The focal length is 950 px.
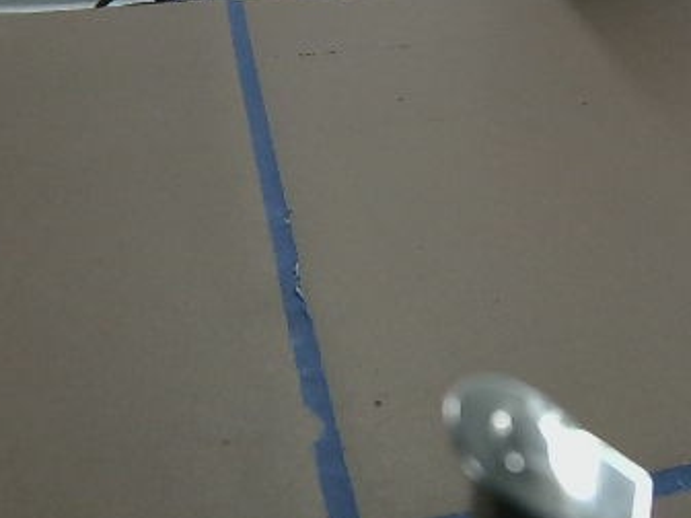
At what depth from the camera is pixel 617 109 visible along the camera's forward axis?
0.503 metres

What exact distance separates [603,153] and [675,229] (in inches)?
2.59

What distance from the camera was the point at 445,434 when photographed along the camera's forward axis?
0.334 m

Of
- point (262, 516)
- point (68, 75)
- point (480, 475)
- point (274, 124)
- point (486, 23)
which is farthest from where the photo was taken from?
point (486, 23)

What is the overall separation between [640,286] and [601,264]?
0.020 m

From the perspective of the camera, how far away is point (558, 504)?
15.7 cm

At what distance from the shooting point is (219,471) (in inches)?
12.80

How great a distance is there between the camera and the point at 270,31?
0.571 meters

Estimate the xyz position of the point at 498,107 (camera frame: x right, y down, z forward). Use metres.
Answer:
(0.082, -0.081, 0.504)

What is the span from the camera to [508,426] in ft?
0.545

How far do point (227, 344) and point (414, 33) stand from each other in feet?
0.896

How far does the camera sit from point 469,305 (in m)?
0.386

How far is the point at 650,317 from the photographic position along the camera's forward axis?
14.89 inches

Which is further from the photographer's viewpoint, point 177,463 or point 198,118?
point 198,118

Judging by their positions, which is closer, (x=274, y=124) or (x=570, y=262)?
(x=570, y=262)

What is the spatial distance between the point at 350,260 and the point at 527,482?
0.840 ft

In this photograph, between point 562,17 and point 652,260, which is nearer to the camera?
point 652,260

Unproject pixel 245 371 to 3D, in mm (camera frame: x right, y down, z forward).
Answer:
(-37, 42, 361)

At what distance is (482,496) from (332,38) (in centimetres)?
43.9

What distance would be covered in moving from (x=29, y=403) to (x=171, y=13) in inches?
12.12

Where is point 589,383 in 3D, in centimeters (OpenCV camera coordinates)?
(9.2, 4.7, 35.1)

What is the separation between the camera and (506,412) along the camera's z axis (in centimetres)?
16.8

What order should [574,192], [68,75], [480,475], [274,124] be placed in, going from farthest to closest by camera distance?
[68,75] → [274,124] → [574,192] → [480,475]
